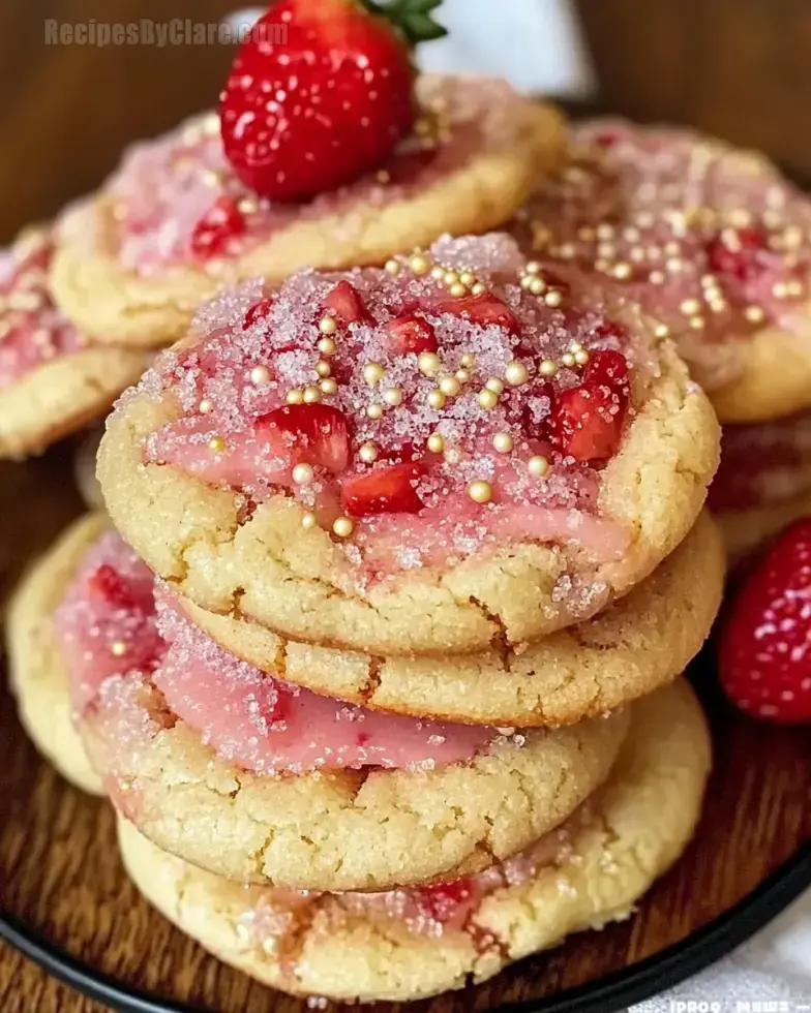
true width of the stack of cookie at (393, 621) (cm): 8.9
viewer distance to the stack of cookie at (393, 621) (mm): 233
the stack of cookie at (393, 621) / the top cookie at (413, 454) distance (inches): 0.9
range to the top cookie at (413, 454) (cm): 24.3
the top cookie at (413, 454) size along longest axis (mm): 82
